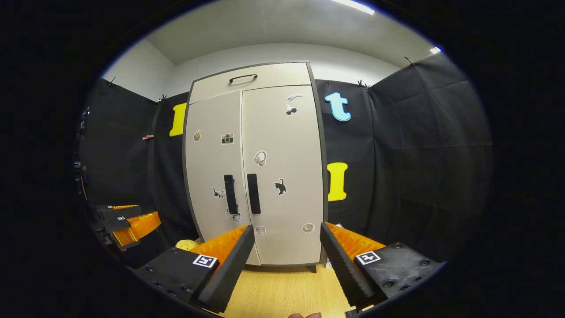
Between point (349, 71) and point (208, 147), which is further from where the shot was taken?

point (349, 71)

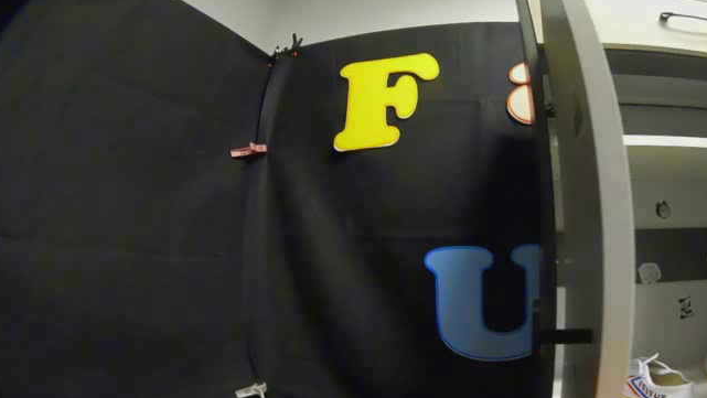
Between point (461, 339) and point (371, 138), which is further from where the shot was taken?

point (371, 138)

